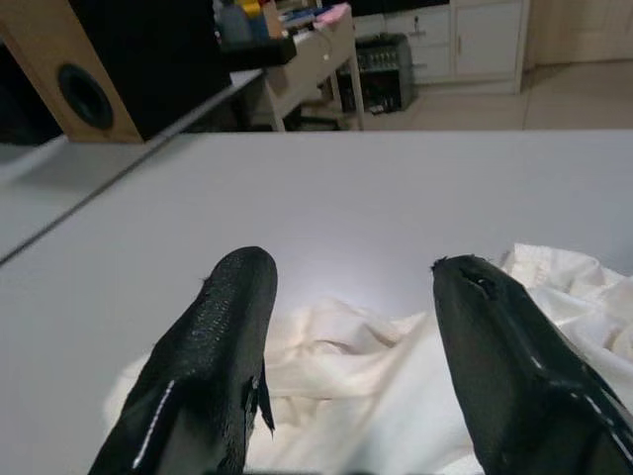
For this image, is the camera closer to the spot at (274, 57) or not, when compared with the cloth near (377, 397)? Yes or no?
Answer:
No
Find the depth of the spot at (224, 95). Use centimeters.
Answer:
Along the camera's viewing axis, the spot at (224, 95) is 82.8cm out.
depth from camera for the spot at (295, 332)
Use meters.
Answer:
From where the picture was taken, the spot at (295, 332) is about 0.282m away.
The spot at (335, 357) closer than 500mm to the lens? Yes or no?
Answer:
Yes
